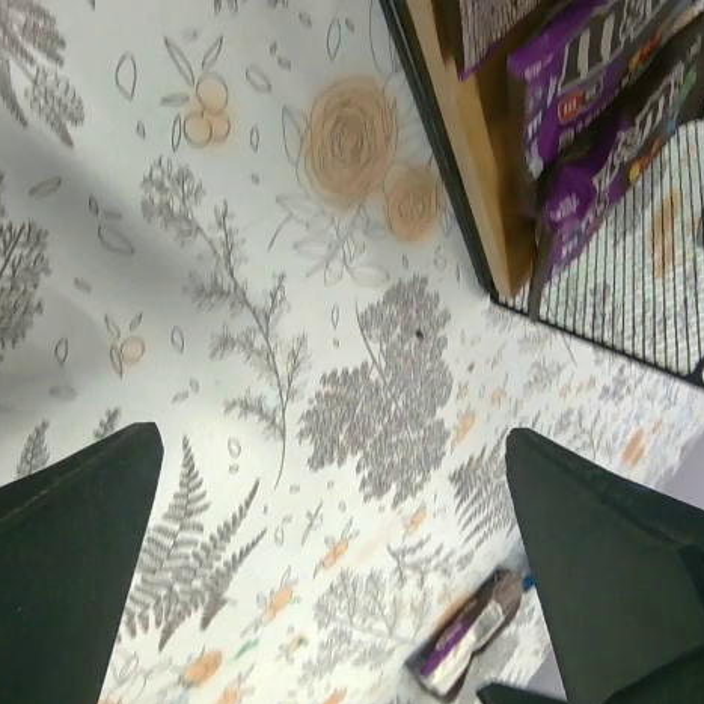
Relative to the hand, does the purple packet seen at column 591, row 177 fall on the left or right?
right
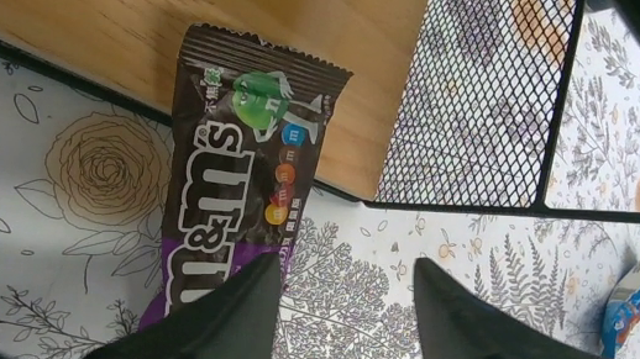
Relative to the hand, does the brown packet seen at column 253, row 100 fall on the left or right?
left
